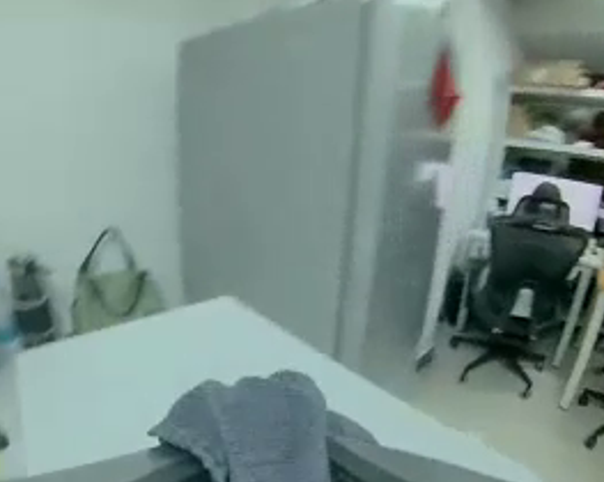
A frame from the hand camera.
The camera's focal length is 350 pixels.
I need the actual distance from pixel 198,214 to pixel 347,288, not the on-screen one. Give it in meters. 0.444 meters
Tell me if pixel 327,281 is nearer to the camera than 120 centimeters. yes
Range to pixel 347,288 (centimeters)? 60.4 centimeters
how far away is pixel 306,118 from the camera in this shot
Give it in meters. 0.577 meters
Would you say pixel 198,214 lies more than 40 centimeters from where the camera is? yes
